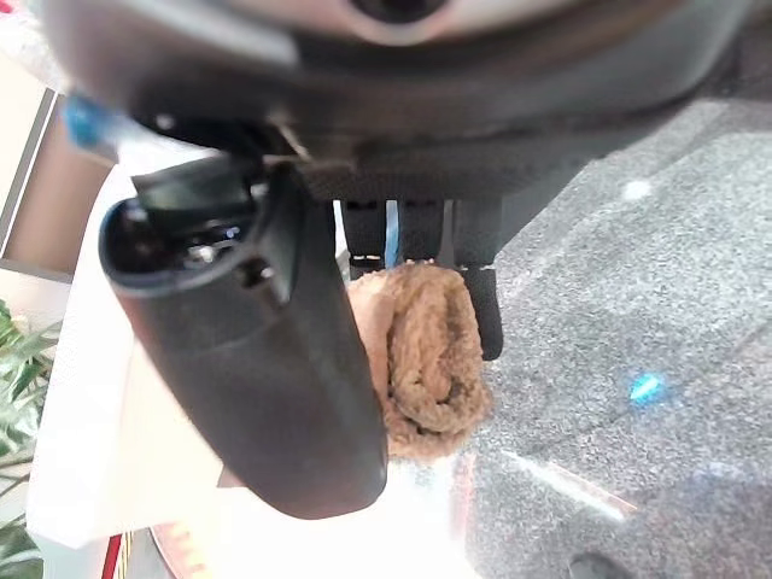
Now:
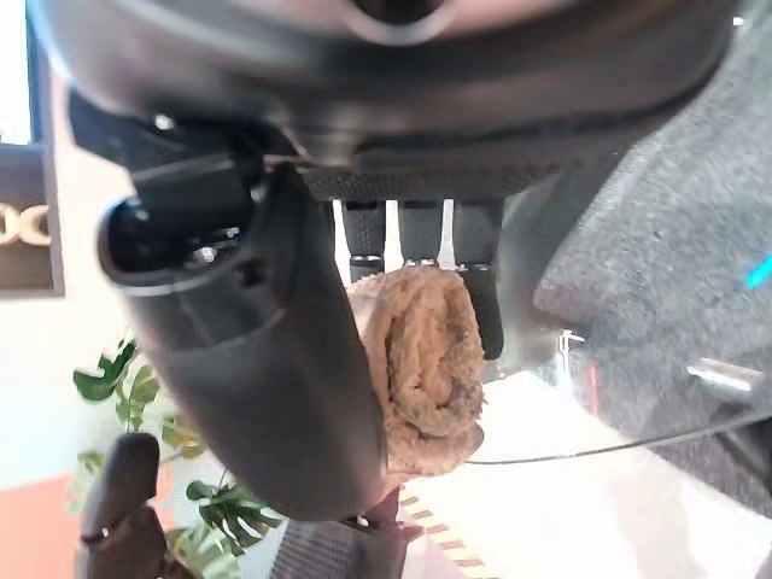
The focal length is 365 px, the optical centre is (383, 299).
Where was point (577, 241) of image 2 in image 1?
hidden
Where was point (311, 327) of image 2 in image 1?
on the gripper
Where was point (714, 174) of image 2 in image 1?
[610, 293]
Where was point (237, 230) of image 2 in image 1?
on the gripper
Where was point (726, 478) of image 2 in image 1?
out of view
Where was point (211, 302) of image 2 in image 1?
on the gripper
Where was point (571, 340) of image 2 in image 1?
hidden
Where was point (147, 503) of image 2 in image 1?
out of view
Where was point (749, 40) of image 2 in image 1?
[666, 173]
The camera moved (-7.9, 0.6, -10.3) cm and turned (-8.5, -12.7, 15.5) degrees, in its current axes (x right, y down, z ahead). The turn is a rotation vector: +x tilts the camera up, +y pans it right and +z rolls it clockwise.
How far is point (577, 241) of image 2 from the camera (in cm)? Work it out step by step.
Same point in image 1: hidden, so can't triangulate
Depth ~ 63.0 cm
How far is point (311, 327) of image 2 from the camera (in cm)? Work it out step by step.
Same point in image 1: it moves with the camera, so can't triangulate
Depth ~ 7.0 cm
